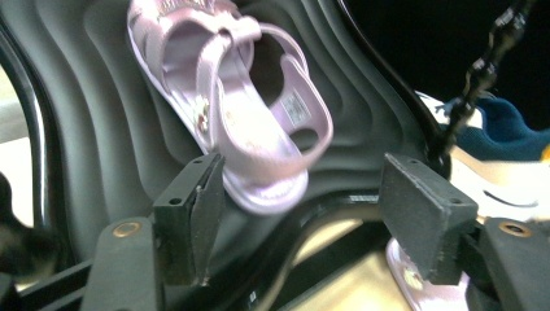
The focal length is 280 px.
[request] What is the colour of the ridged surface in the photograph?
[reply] Black or dark grey.
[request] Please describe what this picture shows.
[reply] A pale purple strappy sandal rests on a dark, wavy-ridged surface between the gripper's jaws, with part of a similar item visible at the lower right.
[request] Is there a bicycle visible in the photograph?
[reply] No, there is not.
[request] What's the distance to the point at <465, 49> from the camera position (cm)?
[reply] approx. 56.6 centimeters
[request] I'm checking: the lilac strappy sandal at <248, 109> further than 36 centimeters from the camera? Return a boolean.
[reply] false
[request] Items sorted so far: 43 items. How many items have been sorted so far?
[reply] 43 items.
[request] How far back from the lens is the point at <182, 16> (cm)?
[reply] approx. 15.8 centimeters
